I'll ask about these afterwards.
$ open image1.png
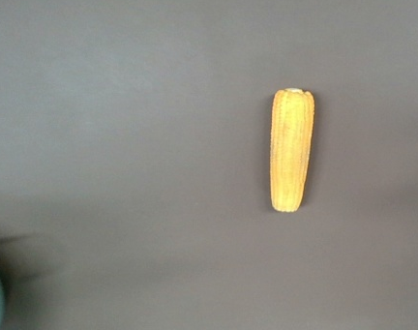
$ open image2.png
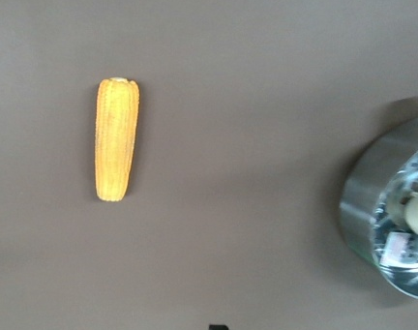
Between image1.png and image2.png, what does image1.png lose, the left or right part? right
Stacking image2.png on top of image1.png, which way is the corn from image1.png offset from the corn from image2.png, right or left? right
